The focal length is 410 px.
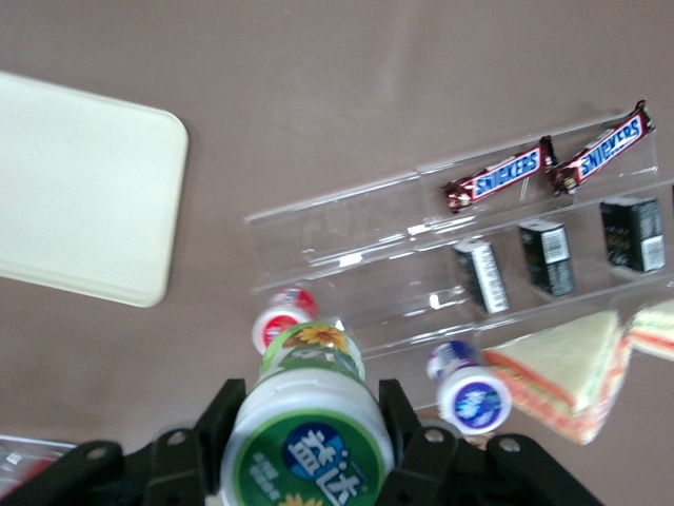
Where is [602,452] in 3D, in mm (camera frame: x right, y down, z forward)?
(384, 293, 590)

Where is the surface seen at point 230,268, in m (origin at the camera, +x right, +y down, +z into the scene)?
(-0.152, 0.020, 0.555)

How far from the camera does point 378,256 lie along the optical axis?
547 millimetres

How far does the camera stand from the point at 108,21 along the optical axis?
19.70 inches

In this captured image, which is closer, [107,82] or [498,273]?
[498,273]

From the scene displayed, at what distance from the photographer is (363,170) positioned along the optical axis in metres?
0.53

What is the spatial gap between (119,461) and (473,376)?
291 mm

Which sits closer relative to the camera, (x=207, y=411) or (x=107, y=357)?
(x=207, y=411)

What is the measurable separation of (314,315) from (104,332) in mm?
337

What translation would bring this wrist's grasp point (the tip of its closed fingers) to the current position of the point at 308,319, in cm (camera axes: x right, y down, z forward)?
(-2.3, 1.1, 24.1)

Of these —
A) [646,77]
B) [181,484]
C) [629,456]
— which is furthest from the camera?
[629,456]

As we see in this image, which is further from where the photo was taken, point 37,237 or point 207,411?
point 37,237

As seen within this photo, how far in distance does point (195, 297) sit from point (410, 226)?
0.31 metres

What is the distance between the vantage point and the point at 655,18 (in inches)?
19.25

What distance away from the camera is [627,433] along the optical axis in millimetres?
584

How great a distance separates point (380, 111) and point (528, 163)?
190 mm

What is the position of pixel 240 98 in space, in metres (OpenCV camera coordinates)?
(-0.129, -0.198, 0.515)

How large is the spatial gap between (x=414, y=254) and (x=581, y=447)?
384 millimetres

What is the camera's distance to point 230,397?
0.13m

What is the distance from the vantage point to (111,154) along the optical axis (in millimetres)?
525

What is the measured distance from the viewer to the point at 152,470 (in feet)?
0.30

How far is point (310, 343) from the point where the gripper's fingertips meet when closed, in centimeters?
2.3

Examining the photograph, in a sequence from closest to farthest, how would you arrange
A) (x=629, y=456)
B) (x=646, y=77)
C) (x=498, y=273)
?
(x=498, y=273) < (x=646, y=77) < (x=629, y=456)

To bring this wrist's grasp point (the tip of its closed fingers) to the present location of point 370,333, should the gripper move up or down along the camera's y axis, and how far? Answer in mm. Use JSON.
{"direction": "down", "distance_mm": 57}

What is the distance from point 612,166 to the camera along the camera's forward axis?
0.51 m

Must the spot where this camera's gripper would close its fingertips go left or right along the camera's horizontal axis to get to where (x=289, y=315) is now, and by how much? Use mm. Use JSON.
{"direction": "left", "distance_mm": 41}

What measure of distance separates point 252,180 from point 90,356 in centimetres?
34.8
